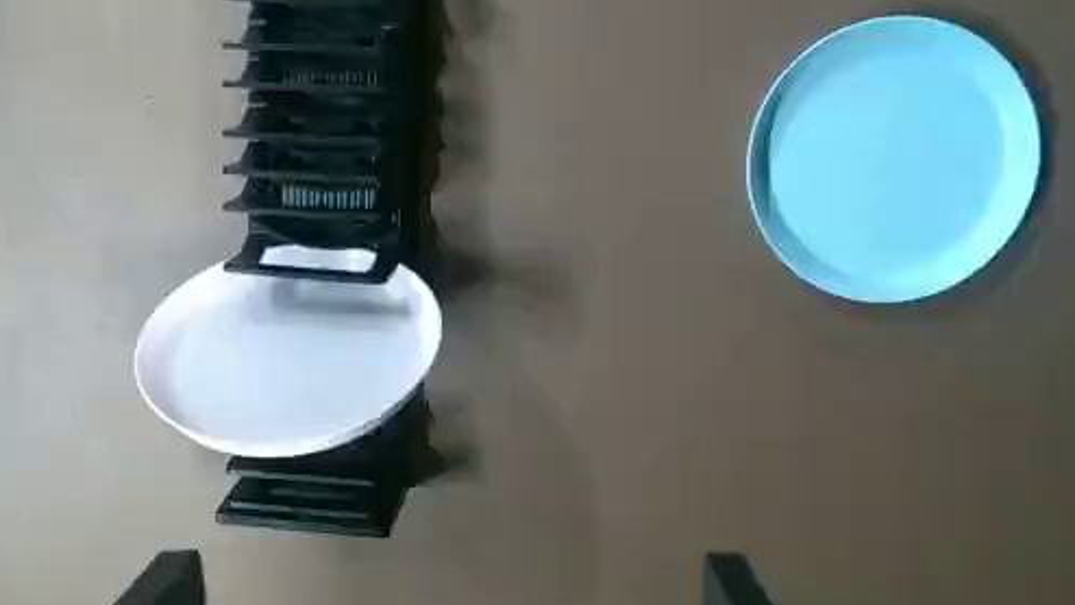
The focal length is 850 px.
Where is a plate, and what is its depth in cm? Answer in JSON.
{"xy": [891, 168], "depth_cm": 55.7}
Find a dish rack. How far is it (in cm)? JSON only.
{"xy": [340, 42], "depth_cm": 53.8}
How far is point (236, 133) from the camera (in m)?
0.55
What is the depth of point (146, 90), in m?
0.59
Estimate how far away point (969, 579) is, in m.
0.61
